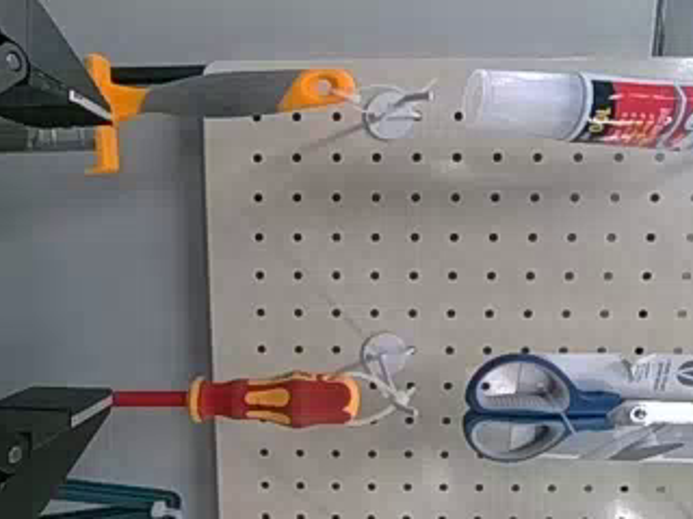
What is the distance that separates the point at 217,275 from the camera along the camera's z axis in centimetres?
35.4

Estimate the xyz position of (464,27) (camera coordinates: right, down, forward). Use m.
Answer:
(0.088, -0.175, 0.359)

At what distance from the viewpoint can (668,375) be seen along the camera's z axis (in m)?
0.33

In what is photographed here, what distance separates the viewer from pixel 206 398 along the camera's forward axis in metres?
0.27

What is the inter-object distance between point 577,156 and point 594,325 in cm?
12.8

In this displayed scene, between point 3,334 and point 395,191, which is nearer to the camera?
point 395,191

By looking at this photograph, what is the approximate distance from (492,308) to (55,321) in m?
0.36

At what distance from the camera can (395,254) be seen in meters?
0.35

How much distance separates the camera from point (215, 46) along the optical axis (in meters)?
0.36

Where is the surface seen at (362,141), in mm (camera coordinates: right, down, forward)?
(11, -86, 343)

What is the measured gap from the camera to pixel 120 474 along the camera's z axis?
15.99 inches

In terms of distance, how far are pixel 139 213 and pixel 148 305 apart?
0.08m

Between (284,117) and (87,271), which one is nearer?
(284,117)

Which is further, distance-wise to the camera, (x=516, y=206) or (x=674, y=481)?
(x=674, y=481)

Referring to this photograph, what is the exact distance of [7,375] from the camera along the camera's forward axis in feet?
1.29

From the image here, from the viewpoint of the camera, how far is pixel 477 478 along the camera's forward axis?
38.0cm

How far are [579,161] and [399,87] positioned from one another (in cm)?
14.2

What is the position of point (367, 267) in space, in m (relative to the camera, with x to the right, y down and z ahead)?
(0.015, 0.006, 0.355)

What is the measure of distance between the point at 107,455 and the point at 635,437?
42.2cm

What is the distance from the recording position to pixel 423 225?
352 millimetres

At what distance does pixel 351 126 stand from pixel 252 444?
0.26 meters

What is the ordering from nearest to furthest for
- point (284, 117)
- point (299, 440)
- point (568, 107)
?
point (568, 107) → point (284, 117) → point (299, 440)

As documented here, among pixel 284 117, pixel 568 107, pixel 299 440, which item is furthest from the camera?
pixel 299 440
